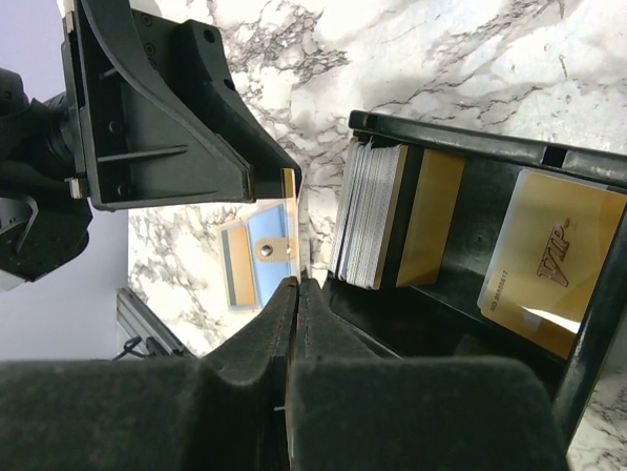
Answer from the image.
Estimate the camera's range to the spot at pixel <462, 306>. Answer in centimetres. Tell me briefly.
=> Somewhere near 25.7cm.
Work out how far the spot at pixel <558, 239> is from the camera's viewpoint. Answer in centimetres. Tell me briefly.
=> Its depth is about 20.4cm.
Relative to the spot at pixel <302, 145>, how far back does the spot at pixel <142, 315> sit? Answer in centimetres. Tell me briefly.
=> Looks like 37.8cm.
